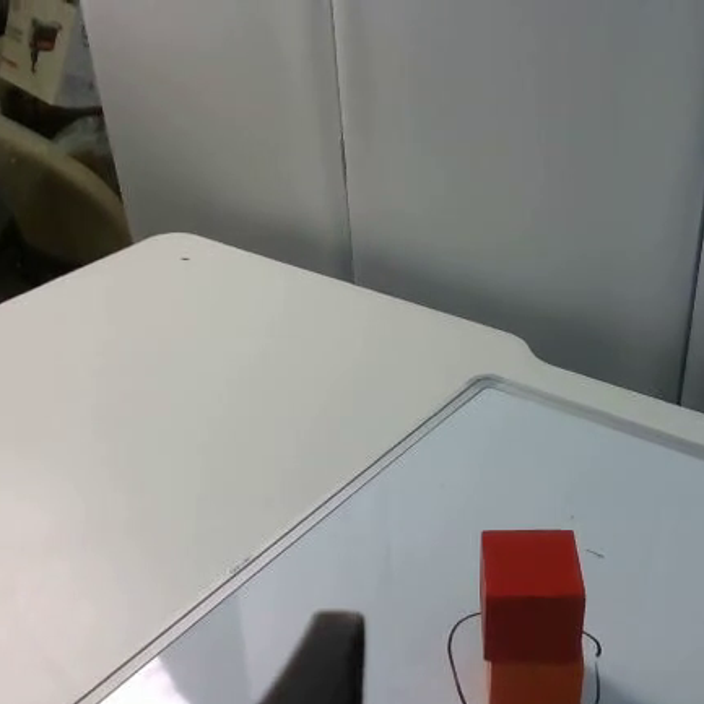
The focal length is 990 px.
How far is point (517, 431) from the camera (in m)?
0.79
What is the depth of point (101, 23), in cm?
116.8
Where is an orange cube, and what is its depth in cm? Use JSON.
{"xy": [525, 691], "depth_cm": 53.6}
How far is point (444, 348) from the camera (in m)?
0.92
